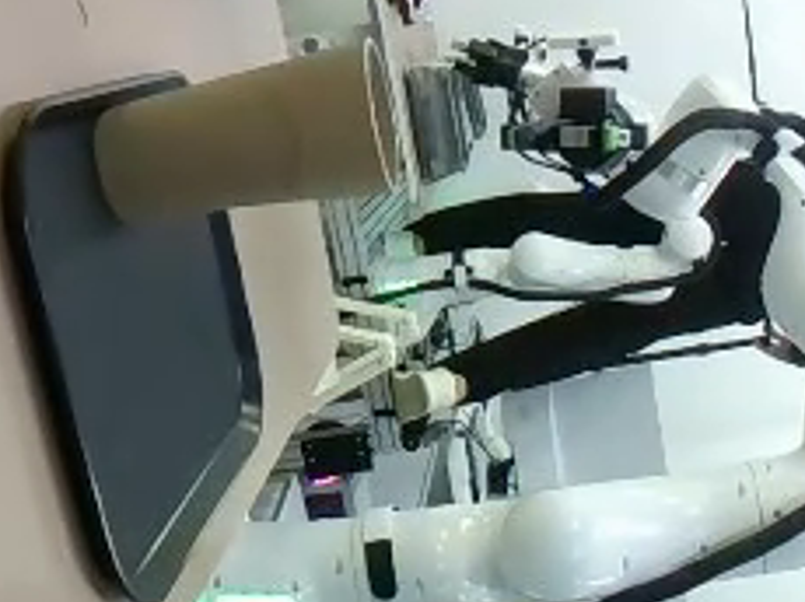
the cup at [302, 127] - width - 7.0 cm.
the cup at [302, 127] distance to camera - 62.5 cm.
